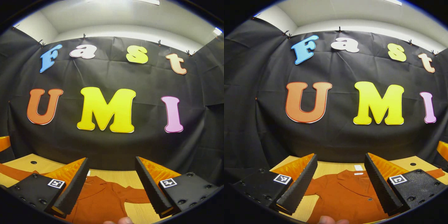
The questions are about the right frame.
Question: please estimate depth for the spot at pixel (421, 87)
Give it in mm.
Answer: 545mm

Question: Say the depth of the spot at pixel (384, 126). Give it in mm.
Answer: 568mm

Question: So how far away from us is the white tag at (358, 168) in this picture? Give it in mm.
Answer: 572mm

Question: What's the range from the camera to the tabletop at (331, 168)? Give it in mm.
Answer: 581mm

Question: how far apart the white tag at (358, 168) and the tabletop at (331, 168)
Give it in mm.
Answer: 185mm

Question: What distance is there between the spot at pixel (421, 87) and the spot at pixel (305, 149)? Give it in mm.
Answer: 1037mm

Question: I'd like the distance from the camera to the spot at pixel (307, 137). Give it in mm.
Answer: 616mm

